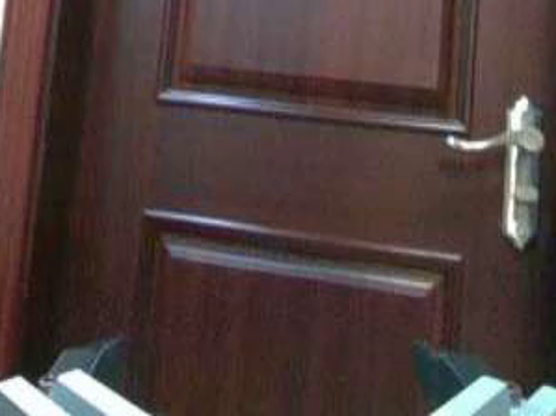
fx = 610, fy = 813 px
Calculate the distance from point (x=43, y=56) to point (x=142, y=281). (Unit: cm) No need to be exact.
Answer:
28
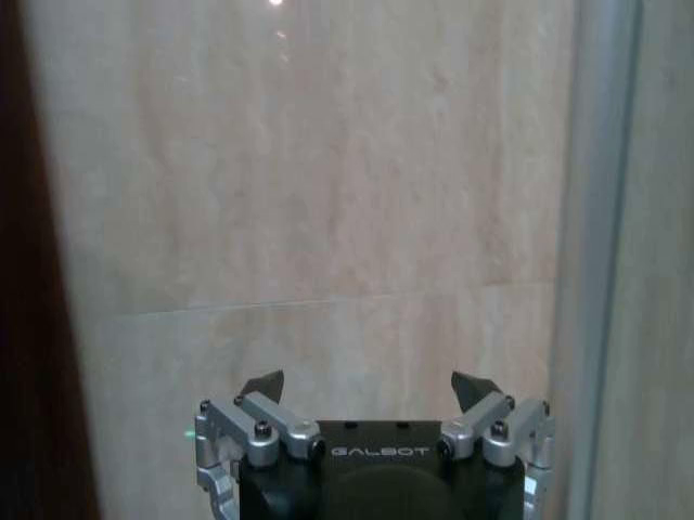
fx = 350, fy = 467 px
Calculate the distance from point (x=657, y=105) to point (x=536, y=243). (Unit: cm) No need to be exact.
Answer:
17
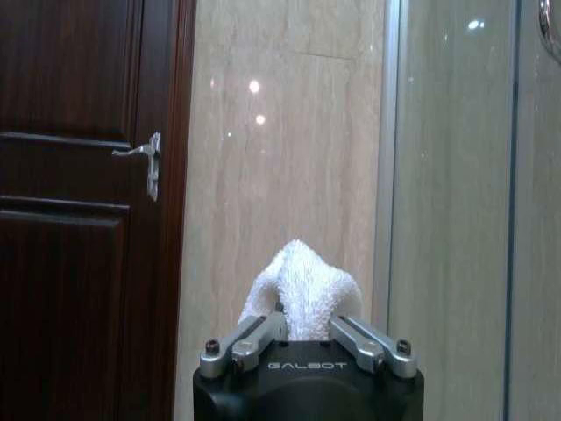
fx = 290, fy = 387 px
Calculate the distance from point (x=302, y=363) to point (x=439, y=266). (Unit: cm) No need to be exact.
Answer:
51
